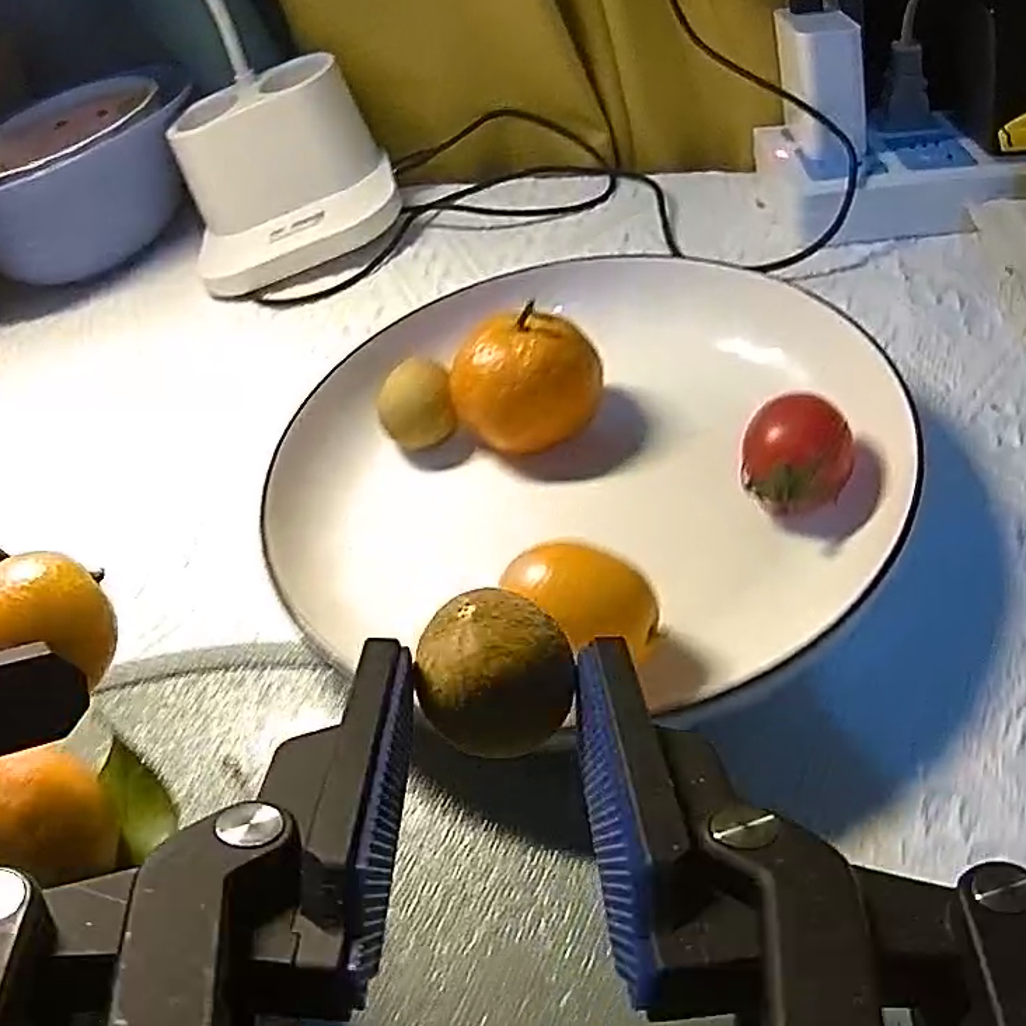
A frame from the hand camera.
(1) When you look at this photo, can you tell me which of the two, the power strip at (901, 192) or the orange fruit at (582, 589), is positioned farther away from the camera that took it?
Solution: The power strip, it's more distant.
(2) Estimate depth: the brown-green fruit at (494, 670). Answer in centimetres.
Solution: About 11.5 centimetres from the camera.
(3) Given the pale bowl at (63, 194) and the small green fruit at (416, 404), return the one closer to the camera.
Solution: Pretty sure it's the small green fruit.
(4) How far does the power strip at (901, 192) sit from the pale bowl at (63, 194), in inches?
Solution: They're about 14.8 inches apart.
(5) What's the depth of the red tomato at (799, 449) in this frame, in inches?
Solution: About 8.2 inches.
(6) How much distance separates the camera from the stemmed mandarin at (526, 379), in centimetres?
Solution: Close to 24.0 centimetres.
